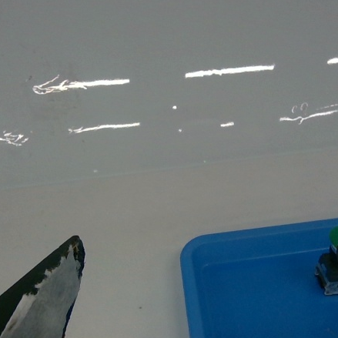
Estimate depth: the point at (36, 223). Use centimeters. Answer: 48.6 centimeters.
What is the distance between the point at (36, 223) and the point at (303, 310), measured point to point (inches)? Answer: 15.2 inches.
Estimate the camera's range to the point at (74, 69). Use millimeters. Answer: 544 millimeters.
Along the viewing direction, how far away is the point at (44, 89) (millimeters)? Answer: 549 millimeters.
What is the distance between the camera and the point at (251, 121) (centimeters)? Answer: 58.4 centimeters.
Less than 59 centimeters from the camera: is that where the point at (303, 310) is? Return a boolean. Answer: True
